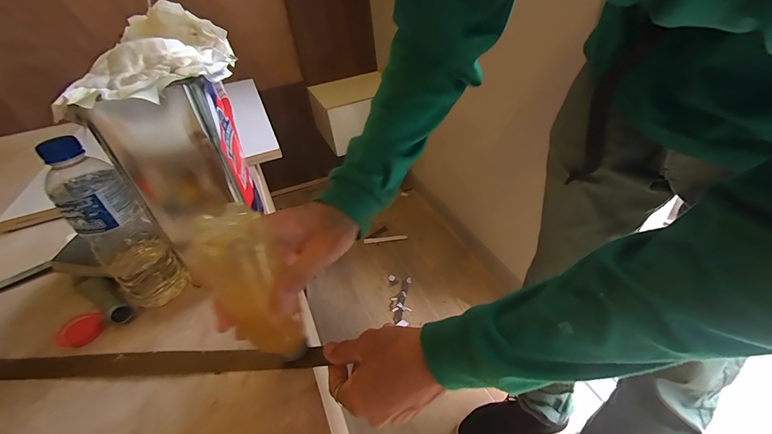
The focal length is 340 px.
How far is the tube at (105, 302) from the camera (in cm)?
42.3
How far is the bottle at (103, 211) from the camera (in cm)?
37.4
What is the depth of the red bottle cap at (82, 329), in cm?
38.8
